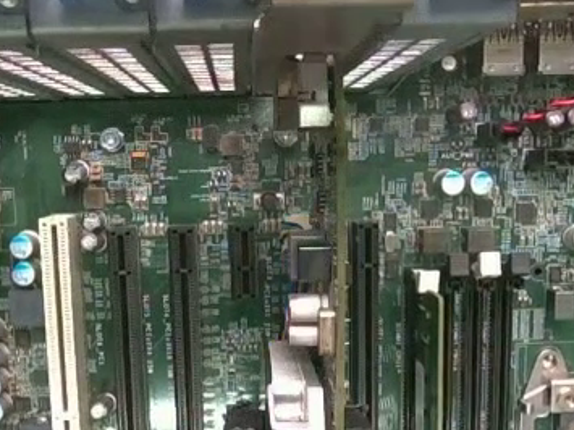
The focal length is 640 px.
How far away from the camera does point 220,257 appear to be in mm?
219

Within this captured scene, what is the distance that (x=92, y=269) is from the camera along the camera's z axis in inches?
8.47

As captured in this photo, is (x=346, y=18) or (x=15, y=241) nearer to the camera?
(x=346, y=18)

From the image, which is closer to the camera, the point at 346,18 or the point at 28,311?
the point at 346,18

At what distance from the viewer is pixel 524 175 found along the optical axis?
0.736ft

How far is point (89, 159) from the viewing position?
21.4 cm

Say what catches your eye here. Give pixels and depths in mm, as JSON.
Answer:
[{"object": "green motherboard", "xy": [212, 185], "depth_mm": 217}, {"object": "gpu", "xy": [299, 396], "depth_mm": 129}, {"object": "white socket", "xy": [67, 341], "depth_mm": 205}]

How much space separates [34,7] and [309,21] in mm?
46

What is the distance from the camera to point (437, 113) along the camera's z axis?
221 millimetres

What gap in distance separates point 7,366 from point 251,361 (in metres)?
0.085

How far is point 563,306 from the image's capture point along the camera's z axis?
22.2 cm

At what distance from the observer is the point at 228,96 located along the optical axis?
0.215 metres

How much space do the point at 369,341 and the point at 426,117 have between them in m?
0.080

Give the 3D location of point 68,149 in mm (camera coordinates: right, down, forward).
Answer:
(-74, -22, 213)

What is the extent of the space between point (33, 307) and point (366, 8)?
158 millimetres

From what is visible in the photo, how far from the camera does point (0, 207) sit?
0.211 m

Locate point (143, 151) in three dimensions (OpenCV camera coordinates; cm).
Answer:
(-4.9, -2.2, 21.5)
